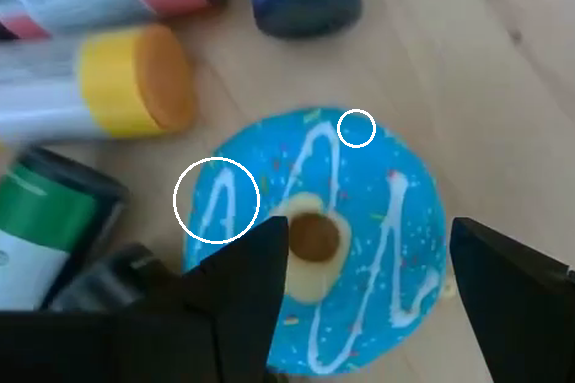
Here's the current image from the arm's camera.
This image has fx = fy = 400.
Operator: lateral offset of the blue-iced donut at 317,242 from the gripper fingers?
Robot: 0.6 inches left
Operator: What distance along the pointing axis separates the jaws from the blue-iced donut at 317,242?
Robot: 0.3 inches
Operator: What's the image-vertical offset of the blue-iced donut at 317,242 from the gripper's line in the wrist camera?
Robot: 0.3 inches down
